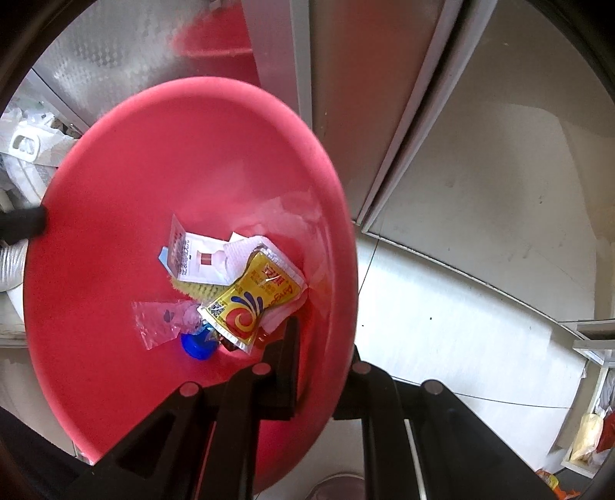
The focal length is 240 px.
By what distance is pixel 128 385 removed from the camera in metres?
0.12

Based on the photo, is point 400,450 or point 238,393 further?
point 238,393

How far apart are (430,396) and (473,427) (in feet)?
0.06

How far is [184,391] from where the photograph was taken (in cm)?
5.8

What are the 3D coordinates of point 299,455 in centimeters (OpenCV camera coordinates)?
(-0.3, 6.2, 5.7)

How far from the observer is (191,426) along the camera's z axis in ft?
0.15

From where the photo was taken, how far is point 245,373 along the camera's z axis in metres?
0.07

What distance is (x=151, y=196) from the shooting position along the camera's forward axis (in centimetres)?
13.6

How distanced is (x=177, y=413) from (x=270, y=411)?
28 millimetres

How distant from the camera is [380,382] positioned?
0.06 m

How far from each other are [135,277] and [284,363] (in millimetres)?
151

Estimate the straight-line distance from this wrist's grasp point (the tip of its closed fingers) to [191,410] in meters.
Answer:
0.09

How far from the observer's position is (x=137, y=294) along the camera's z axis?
151 millimetres

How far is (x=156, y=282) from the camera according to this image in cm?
15.6

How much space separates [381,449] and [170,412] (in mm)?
58

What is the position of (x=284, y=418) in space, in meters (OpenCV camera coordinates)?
(-0.008, 0.048, 0.060)

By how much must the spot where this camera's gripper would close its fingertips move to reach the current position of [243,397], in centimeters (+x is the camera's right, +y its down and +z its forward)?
(-2.0, 0.1, -7.3)

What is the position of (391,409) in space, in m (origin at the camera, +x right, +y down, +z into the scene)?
(0.021, 0.038, 0.049)

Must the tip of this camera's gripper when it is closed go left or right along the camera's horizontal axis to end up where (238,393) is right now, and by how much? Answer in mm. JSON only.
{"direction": "left", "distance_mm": 21}

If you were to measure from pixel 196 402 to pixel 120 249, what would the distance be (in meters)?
0.15

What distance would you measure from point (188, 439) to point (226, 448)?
0.01 metres

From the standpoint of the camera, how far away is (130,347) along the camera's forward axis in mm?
141
